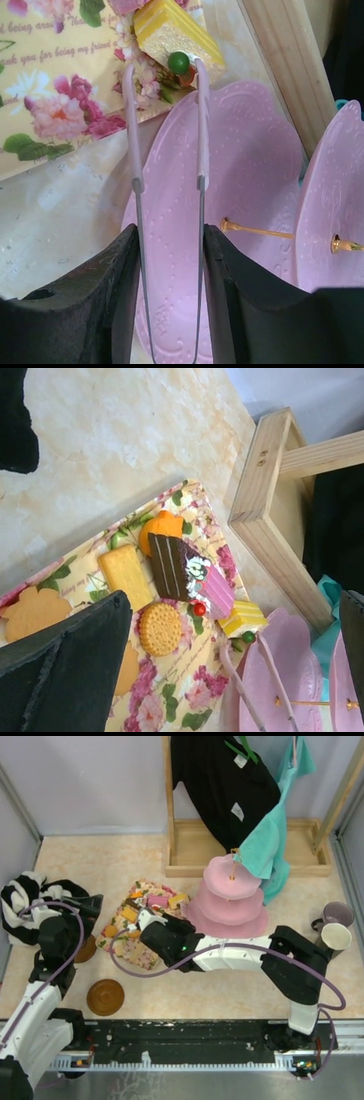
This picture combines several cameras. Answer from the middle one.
depth of the chocolate slice seen at x=168, y=567 (cm):
32.2
the point at x=321, y=573 behind the point at x=207, y=607 (depth) (cm):
27.1
Distance (the chocolate slice seen at x=168, y=567, the point at x=297, y=623) (cm):
31.7
depth to the round biscuit seen at x=160, y=629 (cm):
32.6
